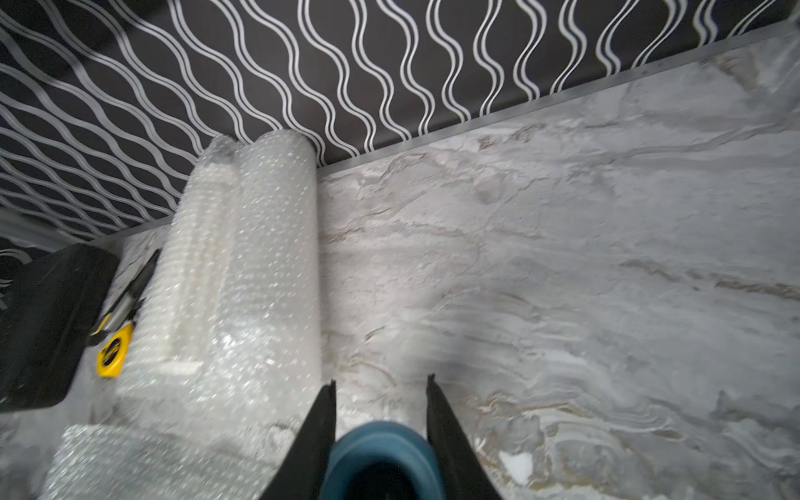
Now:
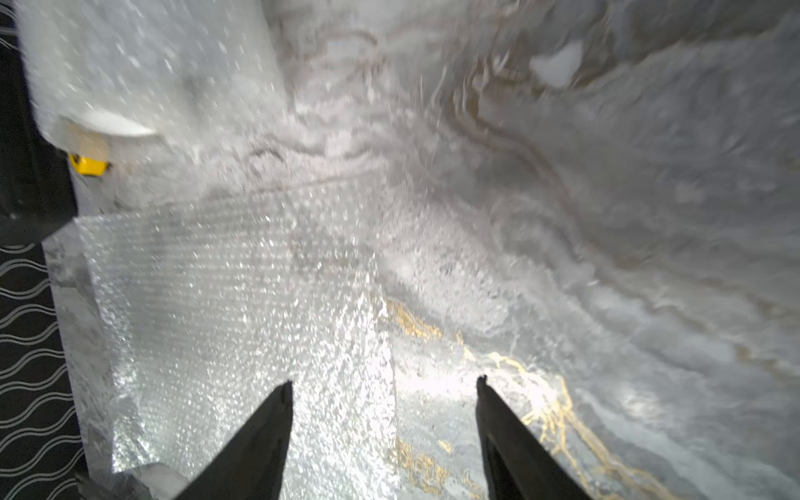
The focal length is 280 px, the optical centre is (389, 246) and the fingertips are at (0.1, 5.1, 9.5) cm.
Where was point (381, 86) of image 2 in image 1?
[394, 419]
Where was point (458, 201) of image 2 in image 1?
out of view
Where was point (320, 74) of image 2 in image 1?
[349, 386]
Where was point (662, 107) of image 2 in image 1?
out of view
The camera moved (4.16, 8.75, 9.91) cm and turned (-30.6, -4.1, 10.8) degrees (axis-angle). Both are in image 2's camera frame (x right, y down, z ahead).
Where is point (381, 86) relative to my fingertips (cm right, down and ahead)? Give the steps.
Match in image 1: (394, 419)
Lens distortion: small, but non-square pixels can throw off triangulation
Depth ≈ 17.7 cm
Right of the camera ≈ -0.5 cm
Down from the camera ≈ -9.4 cm
Offset = (right, down, depth) - fingertips = (-0.5, -9.4, 17.7) - (0.1, 5.1, 9.5) = (-0.6, -14.5, 8.2) cm
Would the fingertips close on that exact spot? no
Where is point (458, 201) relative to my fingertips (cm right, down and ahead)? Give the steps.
Match in image 1: out of view, so can't triangulate
Depth ≈ 16.2 cm
Right of the camera ≈ 4.0 cm
Down from the camera ≈ -2.4 cm
Offset = (right, down, depth) - fingertips = (4.0, -2.4, 16.2) - (0.1, 5.1, 9.5) = (3.9, -7.5, 6.7) cm
Would the fingertips close on that exact spot? no
